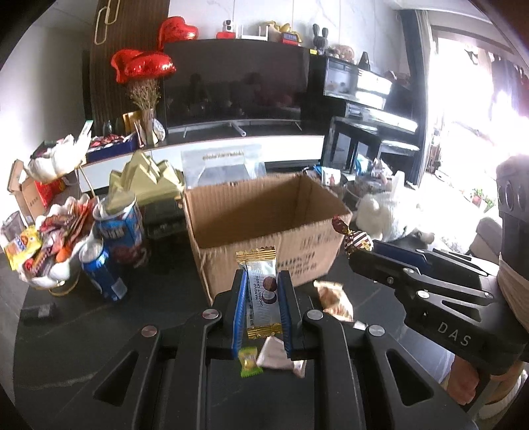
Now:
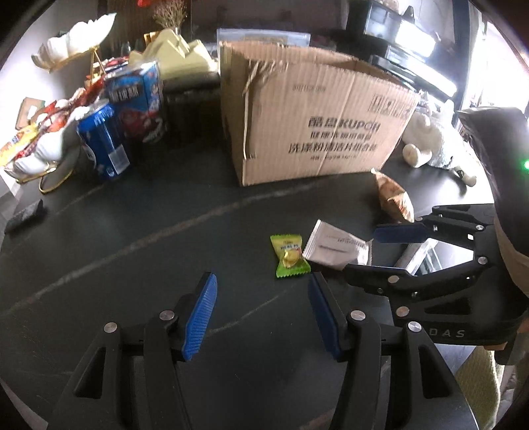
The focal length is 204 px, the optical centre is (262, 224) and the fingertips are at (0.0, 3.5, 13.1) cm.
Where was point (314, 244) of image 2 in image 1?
[264, 355]
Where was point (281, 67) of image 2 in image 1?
[222, 254]
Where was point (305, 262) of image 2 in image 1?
[258, 367]
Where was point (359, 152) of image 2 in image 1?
[301, 273]
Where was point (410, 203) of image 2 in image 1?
[348, 303]
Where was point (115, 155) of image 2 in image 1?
[116, 286]
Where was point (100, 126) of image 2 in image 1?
[101, 268]
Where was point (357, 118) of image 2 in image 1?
[291, 258]
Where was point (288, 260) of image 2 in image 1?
[247, 366]
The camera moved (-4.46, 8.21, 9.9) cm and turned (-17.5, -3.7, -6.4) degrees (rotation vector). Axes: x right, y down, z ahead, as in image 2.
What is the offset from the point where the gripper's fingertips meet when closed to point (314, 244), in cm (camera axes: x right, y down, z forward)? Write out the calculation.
Same point in image 1: (264, 355)
Lens distortion: too large to triangulate
Depth ≈ 18.8 cm
Right of the camera ≈ 5.0 cm
Down from the camera ≈ 1.9 cm
From the fingertips = (right, down, depth) - fingertips = (5.0, 1.9, 18.8) - (0.0, 3.5, 13.1) = (5.0, -1.6, 5.7) cm
Between the fingers? no
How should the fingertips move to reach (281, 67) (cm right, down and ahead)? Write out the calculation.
Same point in image 1: (222, 254)
Lens distortion: too large to triangulate
Depth ≈ 12.4 cm
Right of the camera ≈ 1.5 cm
Down from the camera ≈ -12.3 cm
From the fingertips = (right, down, depth) - fingertips = (1.5, -12.3, 12.4) - (0.0, 3.5, 13.1) = (1.5, -15.8, -0.7) cm
Between the fingers? no
